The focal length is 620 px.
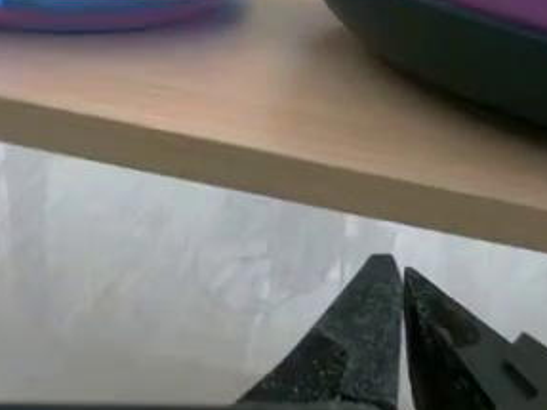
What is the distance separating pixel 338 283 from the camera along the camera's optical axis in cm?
33.1

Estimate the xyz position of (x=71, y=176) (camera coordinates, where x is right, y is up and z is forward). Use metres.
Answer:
(-0.121, 0.018, 0.385)

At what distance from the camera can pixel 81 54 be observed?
16.2 centimetres

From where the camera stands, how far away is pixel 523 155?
0.487ft

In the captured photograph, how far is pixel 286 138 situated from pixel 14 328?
0.194m

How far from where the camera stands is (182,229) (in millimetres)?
354

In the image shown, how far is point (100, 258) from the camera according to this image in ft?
1.069

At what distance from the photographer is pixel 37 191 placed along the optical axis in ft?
1.205

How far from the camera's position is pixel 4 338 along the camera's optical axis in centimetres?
27.5

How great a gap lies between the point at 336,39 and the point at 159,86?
2.92 inches

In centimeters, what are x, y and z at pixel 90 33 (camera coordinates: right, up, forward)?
(-4.9, 4.7, 17.0)

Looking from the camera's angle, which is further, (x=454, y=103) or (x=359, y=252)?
(x=359, y=252)

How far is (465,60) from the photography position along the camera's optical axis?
0.451 ft

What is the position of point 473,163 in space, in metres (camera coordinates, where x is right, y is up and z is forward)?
(0.047, 0.010, 0.142)

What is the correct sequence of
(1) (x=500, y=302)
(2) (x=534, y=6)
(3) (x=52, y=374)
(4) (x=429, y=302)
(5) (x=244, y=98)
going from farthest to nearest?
(1) (x=500, y=302)
(3) (x=52, y=374)
(5) (x=244, y=98)
(2) (x=534, y=6)
(4) (x=429, y=302)

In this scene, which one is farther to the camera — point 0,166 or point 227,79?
point 0,166

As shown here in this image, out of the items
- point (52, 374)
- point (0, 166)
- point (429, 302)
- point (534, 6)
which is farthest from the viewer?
point (0, 166)

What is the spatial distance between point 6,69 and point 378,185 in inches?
3.58

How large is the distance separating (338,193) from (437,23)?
45mm

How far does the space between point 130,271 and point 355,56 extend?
18.0 centimetres

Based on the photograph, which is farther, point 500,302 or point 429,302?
point 500,302

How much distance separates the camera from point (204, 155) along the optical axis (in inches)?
5.39

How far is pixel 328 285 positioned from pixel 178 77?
19.3 cm
